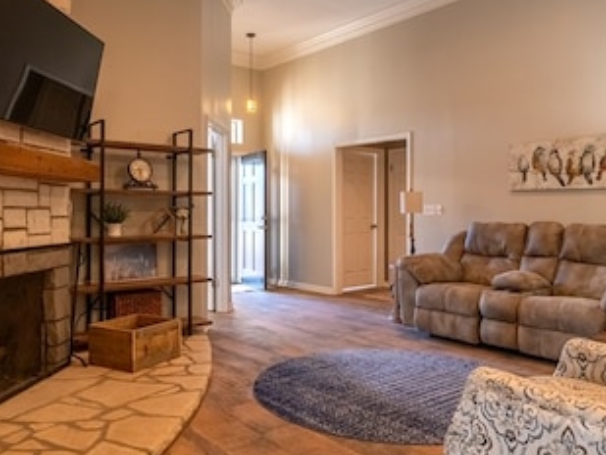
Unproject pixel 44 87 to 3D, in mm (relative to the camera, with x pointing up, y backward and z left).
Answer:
(778, -2873, 1431)

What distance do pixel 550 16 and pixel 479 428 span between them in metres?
4.46

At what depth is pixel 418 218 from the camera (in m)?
6.16

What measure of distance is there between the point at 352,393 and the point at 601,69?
3.56 meters

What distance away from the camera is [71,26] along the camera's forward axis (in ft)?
9.86

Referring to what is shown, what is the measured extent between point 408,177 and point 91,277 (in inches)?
146

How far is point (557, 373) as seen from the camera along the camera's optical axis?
234 centimetres

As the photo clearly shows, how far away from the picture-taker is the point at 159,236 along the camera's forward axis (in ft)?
14.0

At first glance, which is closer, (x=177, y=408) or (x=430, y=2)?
(x=177, y=408)

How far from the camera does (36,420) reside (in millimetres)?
2633

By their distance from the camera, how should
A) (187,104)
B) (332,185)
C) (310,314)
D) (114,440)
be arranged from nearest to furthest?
(114,440) → (187,104) → (310,314) → (332,185)

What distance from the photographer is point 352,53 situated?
270 inches

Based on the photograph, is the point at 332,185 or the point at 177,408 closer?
the point at 177,408

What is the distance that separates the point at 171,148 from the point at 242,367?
1872 millimetres

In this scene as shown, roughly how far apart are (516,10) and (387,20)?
1691 mm

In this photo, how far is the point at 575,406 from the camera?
4.85ft

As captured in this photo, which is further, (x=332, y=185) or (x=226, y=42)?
(x=332, y=185)

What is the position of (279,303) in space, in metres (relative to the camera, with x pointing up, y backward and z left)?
(-0.92, -6.49, 0.29)

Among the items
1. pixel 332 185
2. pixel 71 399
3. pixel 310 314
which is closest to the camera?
pixel 71 399

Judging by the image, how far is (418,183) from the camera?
6.11 metres

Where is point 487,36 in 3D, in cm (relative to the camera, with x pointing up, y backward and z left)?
(197, -537, -190)

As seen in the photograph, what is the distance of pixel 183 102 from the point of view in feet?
15.6

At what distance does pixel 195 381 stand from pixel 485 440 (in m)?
2.07
